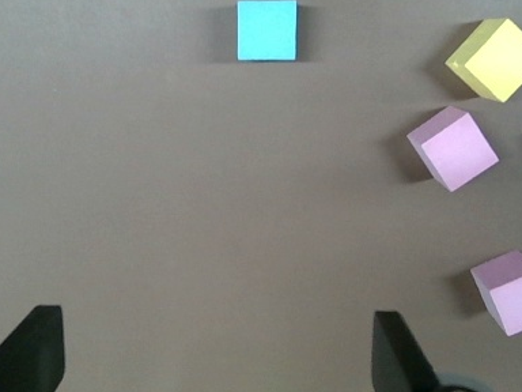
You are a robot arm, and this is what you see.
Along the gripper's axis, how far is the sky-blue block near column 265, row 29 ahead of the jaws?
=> 37.7 cm.
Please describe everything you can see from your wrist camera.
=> I can see four blocks spread out on a plain grey-brown surface: one bright blue, one yellow and two light purple. The blue one is at the top, and the others are along the right side, with the lower purple one cut off by the edge of the view. The dark fingers of my gripper show at the bottom.
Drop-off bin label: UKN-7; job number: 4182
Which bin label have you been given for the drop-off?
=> UKN-7
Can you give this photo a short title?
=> Four coloured blocks beyond the gripper
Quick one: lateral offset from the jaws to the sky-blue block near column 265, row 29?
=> Right 2.4 cm.
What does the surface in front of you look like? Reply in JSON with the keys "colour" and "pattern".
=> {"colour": "grey-brown", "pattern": "plain"}
